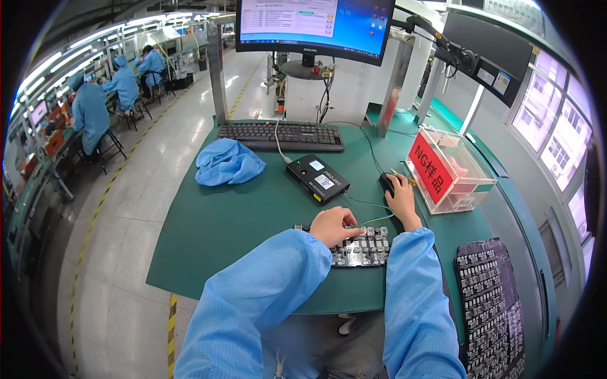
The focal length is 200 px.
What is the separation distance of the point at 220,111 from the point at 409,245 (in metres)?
0.722

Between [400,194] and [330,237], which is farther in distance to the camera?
[400,194]

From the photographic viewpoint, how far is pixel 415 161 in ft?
1.973

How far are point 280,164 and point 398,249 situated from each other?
384 millimetres

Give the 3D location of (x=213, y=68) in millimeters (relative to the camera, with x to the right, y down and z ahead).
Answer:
(-294, -399, 514)

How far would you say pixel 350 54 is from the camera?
447mm

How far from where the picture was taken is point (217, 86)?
564 millimetres

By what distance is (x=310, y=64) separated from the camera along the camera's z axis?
1.706 ft

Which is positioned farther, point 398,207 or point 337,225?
point 398,207

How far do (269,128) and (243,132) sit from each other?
0.090 metres

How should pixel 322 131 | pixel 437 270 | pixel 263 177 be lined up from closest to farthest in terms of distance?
pixel 437 270 < pixel 263 177 < pixel 322 131

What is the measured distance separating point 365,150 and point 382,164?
3.08 inches

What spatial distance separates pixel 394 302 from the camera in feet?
0.997

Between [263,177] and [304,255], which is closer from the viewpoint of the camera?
[304,255]

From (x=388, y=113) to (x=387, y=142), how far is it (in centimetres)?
11.6

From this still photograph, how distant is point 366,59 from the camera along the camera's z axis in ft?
1.489

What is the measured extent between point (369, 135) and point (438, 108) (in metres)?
0.949

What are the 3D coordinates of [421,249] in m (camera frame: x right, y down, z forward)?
(0.260, 0.134, 0.351)

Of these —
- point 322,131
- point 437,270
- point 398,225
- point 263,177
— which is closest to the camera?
point 437,270

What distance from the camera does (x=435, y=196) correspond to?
1.616 ft

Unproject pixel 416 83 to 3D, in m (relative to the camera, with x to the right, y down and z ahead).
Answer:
(0.580, -0.529, 0.763)

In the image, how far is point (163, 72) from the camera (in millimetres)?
1885

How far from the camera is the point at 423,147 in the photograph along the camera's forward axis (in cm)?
54.6
